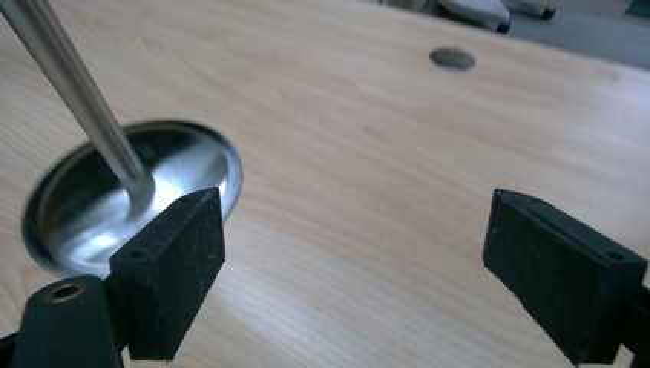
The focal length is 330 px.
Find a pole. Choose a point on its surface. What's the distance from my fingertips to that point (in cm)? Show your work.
Where the fingertips would meet: at (350, 203), depth ≈ 11.2 cm
Pole: at (74, 92), depth ≈ 17.7 cm
Ahead = object depth - fingertip depth = 17.7 - 11.2 = 6.5 cm
Right of the fingertips ≈ -14.3 cm
Down from the fingertips ≈ -5.5 cm
Distance = sqrt(ahead^2 + right^2 + down^2) = sqrt(6.5^2 + (-14.3)^2 + (-5.5)^2) = 16.6 cm
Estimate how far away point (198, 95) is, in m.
0.32
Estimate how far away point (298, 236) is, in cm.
21.7
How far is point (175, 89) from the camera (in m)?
0.32
